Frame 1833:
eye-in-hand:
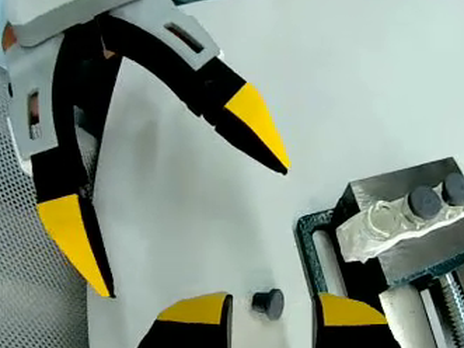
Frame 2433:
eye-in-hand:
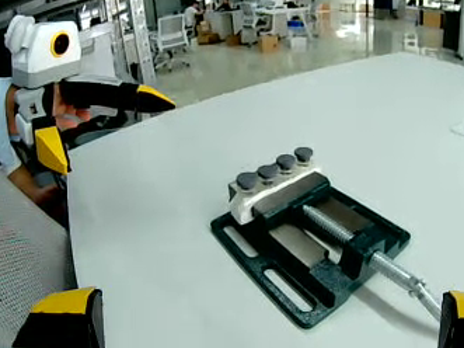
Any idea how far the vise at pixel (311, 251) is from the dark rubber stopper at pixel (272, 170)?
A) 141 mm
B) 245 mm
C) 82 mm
C
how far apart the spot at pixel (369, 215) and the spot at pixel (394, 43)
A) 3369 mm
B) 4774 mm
B
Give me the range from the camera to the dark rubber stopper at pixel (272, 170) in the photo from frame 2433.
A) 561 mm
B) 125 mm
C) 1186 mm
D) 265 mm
D
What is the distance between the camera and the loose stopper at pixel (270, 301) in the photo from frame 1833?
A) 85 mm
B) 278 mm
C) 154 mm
C
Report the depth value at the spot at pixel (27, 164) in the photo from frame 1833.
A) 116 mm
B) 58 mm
A
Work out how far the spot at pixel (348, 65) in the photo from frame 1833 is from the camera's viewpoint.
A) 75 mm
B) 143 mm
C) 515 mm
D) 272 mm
D
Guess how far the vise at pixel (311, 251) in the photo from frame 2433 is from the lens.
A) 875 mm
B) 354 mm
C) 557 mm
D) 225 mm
D
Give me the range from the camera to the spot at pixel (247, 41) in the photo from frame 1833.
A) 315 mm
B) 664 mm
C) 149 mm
A
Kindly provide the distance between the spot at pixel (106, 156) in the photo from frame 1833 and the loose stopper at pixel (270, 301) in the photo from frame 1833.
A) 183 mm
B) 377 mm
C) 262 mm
A
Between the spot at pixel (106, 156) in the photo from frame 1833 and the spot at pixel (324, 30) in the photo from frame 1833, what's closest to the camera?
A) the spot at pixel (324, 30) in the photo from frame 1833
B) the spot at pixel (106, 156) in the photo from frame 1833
B
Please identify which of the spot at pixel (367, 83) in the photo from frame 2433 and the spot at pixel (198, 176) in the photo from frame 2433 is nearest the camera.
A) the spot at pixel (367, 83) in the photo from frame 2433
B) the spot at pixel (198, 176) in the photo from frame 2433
B
